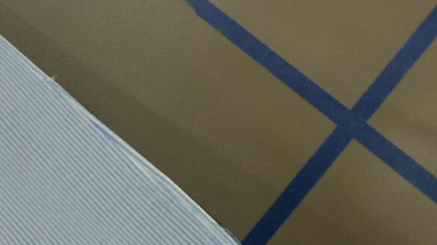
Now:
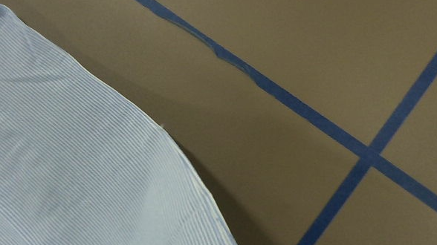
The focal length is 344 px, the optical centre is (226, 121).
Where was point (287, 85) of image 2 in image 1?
[240, 16]
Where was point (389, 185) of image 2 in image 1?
[377, 168]
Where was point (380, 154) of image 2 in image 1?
[367, 122]
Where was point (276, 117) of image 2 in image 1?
[221, 62]
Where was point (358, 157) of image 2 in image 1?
[335, 125]
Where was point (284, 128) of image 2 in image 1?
[232, 77]
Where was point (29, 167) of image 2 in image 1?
out of view
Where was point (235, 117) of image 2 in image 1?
[163, 59]
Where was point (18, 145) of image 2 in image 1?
out of view
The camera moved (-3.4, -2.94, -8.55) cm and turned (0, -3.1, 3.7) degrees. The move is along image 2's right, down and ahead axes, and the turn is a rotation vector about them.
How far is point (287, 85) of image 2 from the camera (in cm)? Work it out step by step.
Match in image 1: (240, 16)
Lens distortion: small
Without the rotation = (240, 16) rotated by (0, 3.1, -3.7) degrees = (252, 14)
Parallax in y = 14 - 85 = -71 px
Pixels from centre = 14 - 121 = -107 px
Depth = (focal length * move down - pixels from centre * move ahead) / parallax = (344 * (-2.94) - (-107) * (-8.55)) / (-71) = (-1011.36 - 914.85) / (-71) = -1926.21 / (-71) = 27.1 cm
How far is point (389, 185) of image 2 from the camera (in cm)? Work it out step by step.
Match in image 1: (377, 168)
Lens distortion: small
Without the rotation = (377, 168) rotated by (0, 3.1, -3.7) degrees = (403, 159)
Parallax in y = 159 - 185 = -26 px
Pixels from centre = 159 - 121 = 38 px
Depth = (focal length * move down - pixels from centre * move ahead) / parallax = (344 * (-2.94) - 38 * (-8.55)) / (-26) = (-1011.36 - (-324.9)) / (-26) = -686.46 / (-26) = 26.4 cm
